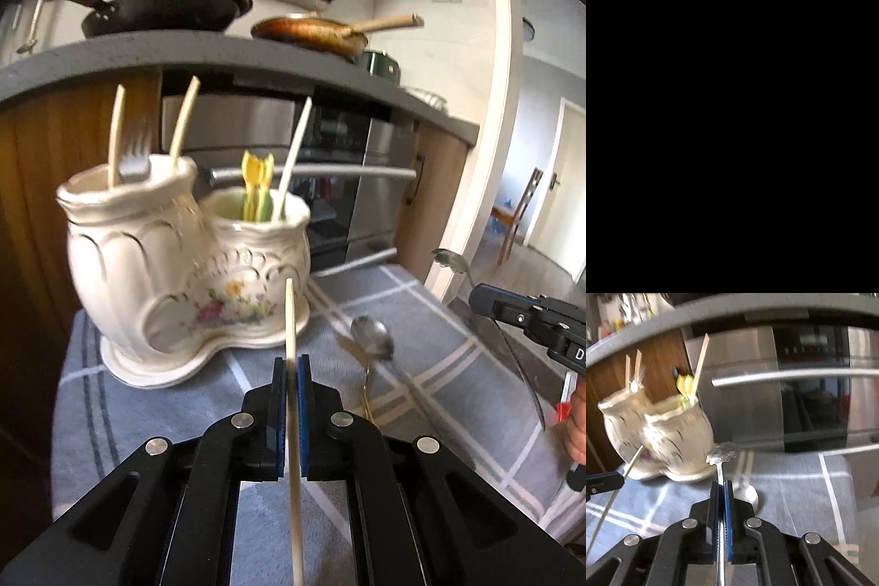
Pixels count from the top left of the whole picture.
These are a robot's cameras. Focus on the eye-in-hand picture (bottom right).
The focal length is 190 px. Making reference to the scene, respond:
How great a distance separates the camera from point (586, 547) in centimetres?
17.2

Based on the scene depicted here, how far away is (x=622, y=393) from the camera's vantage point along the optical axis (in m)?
0.277

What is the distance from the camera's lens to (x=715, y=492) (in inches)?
4.08

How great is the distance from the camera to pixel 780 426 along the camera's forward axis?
1.536 ft

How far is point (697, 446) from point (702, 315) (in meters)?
0.276

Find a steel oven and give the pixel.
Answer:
(812, 380)

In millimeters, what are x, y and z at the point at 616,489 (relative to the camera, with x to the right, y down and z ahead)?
(-133, 58, 179)

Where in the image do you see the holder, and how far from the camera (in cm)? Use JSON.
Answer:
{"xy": [661, 437], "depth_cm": 22.5}

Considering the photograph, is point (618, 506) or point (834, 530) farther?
point (618, 506)

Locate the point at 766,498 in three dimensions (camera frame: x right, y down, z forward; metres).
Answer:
(0.044, 0.075, 0.228)

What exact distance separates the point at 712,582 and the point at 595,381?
0.582 m

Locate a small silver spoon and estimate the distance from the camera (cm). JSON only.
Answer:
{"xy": [723, 452], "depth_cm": 14.9}

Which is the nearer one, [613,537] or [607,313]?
[613,537]

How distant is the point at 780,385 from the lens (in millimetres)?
414

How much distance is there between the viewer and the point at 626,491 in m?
0.279

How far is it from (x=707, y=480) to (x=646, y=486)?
109 millimetres

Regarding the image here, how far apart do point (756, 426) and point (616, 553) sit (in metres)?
0.444

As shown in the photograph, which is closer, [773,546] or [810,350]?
[773,546]

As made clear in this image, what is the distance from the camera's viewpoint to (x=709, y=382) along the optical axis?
0.424m

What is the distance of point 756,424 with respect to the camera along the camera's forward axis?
18.56 inches

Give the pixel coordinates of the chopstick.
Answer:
(607, 507)
